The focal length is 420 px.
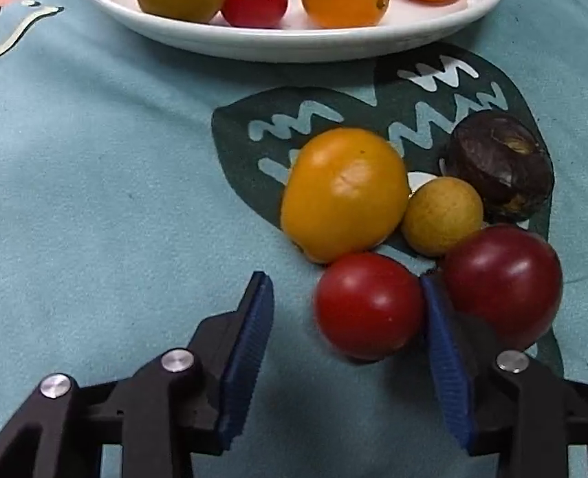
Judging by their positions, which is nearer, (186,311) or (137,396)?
(137,396)

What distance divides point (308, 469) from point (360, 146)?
0.311ft

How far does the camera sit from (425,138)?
6.44 inches

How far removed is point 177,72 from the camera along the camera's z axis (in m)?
0.17

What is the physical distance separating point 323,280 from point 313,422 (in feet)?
0.14

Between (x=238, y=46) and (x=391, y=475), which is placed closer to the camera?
(x=391, y=475)

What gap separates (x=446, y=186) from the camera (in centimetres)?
12.9

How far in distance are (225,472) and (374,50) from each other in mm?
157

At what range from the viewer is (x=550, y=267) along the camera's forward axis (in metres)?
0.10

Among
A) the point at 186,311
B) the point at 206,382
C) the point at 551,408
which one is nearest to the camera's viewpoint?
the point at 551,408

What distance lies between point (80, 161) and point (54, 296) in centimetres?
5.5

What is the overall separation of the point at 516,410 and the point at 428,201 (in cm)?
7.6

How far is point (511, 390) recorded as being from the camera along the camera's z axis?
70mm

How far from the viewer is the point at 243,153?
6.04 inches

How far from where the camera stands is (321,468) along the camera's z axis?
10.8 centimetres

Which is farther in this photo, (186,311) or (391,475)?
(186,311)

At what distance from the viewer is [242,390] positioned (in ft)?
0.29

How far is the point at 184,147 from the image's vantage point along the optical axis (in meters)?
0.16

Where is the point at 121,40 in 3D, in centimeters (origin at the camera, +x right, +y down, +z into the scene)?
(-8.8, -9.3, 17.9)

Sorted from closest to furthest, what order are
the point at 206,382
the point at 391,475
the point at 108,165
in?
the point at 206,382
the point at 391,475
the point at 108,165

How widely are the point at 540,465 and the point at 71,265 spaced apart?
0.14 metres

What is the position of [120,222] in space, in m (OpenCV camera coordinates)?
(-0.061, -0.004, 0.141)

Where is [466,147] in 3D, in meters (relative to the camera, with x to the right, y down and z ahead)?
(0.060, -0.031, 0.137)
